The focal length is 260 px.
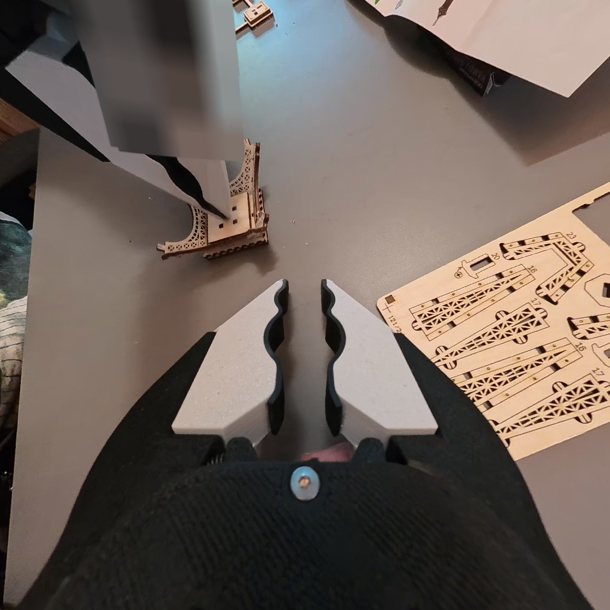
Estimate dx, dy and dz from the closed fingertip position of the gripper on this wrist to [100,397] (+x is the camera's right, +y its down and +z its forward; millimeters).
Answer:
(-141, 79, 24)

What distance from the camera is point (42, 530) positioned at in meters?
0.159

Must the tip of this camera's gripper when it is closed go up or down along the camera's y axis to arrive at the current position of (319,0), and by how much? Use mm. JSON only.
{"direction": "up", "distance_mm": 275}

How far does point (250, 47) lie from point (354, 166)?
19.2 centimetres

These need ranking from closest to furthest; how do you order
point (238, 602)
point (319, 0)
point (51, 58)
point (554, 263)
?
point (238, 602), point (51, 58), point (554, 263), point (319, 0)

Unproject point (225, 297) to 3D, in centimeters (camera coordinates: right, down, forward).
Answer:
(-5.5, -0.5, 17.6)

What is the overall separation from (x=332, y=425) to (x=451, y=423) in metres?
0.033

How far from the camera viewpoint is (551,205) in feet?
0.457

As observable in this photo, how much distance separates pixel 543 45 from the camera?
131 millimetres

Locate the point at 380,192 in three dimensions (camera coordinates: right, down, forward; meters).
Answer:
(0.050, -0.075, 0.169)

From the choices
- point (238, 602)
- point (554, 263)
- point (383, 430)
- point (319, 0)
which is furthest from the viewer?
point (319, 0)

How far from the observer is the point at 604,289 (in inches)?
4.74

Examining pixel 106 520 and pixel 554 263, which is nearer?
pixel 106 520

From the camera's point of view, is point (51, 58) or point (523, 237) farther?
point (523, 237)

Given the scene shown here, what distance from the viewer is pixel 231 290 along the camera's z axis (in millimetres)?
177

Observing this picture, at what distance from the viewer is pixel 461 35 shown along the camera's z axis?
16.4 cm

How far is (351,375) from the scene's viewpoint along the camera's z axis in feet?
0.254

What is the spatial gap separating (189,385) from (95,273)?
0.205 m

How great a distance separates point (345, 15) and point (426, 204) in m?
0.211

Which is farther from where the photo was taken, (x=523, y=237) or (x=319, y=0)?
(x=319, y=0)

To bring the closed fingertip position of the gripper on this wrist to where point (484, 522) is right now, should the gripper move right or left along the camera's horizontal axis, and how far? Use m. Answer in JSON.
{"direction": "right", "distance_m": 0.032}

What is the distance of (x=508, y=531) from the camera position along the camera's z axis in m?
0.046

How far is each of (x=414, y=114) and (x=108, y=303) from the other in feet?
0.877

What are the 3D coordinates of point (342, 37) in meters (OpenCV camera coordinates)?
(0.032, -0.231, 0.221)

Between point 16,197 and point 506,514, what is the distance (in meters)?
0.607

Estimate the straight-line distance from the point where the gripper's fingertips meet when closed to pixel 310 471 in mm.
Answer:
112

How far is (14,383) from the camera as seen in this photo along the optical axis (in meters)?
0.223
